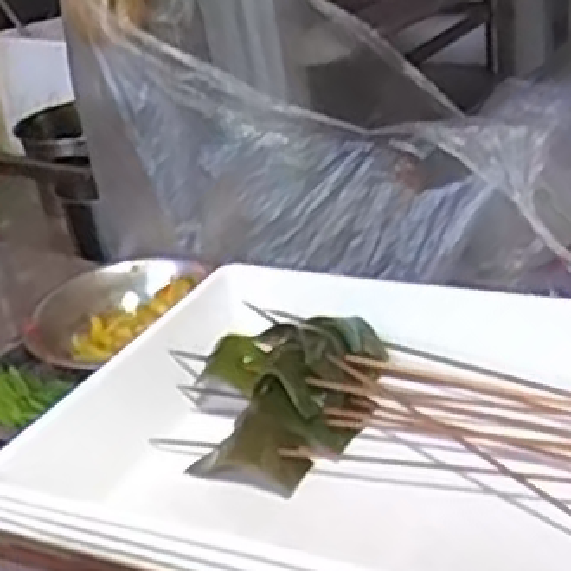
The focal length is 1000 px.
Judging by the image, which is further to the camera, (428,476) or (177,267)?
(177,267)

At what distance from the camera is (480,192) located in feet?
2.761

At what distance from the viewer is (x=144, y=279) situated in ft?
2.751

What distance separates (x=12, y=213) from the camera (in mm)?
1297

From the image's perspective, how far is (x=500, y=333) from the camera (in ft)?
2.114

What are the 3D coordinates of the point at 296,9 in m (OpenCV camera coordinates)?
(0.011, -0.256, 0.931)

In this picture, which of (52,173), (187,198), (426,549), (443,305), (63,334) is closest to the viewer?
(426,549)

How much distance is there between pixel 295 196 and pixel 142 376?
0.921ft

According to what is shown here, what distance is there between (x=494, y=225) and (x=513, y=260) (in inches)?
1.52

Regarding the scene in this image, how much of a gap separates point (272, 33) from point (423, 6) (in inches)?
26.60

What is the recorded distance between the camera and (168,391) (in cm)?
65.8

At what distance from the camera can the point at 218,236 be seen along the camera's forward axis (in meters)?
0.897

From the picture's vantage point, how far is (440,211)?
0.864 m

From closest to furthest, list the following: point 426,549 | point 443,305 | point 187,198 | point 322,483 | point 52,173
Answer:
point 426,549 < point 322,483 < point 443,305 < point 187,198 < point 52,173

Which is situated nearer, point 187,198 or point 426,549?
point 426,549

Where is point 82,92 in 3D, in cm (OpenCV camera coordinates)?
(-18.0, -17.2, 91.1)

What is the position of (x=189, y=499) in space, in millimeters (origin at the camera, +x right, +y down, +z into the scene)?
(-56, 127, 600)

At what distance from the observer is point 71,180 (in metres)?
1.128

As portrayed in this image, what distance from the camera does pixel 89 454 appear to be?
0.623 meters

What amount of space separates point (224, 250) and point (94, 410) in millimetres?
288

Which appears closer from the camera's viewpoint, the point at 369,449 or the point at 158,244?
the point at 369,449

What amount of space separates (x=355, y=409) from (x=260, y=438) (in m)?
0.061

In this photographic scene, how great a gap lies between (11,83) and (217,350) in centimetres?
221.7
